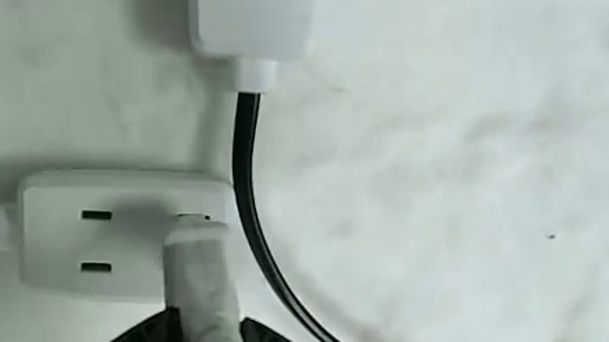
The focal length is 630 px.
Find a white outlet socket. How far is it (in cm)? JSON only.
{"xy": [86, 229], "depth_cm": 15.0}
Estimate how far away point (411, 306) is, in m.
0.163
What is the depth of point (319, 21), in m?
0.146
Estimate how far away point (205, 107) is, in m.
0.150
